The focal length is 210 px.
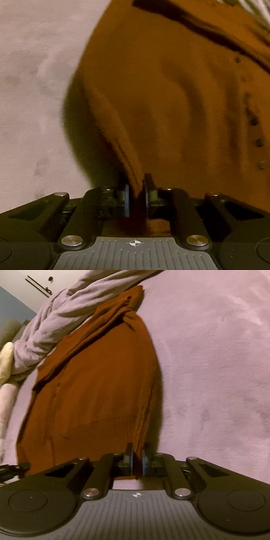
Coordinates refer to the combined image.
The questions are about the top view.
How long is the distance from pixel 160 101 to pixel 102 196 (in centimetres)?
13.0

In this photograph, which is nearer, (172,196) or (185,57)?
(172,196)

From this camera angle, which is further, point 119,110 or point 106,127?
point 119,110

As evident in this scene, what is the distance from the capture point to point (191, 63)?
0.244 meters

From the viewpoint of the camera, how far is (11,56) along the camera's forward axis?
6.28 inches

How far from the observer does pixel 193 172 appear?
185 mm

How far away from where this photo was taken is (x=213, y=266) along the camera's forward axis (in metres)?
0.048

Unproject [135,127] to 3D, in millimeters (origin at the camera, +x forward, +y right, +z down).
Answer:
(178, 0, -7)

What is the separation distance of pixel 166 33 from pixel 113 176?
203mm

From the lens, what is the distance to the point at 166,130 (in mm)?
190

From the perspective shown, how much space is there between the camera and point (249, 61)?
31.1cm

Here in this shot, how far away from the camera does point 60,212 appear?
0.271ft

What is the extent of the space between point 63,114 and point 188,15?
0.240 metres

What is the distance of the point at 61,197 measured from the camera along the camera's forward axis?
0.294ft

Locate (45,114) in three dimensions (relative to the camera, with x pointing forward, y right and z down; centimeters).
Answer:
(15.6, -7.1, -1.6)

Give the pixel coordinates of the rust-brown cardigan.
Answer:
(190, 100)

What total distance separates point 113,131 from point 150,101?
0.072 meters

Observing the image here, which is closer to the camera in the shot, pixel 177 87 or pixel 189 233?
pixel 189 233
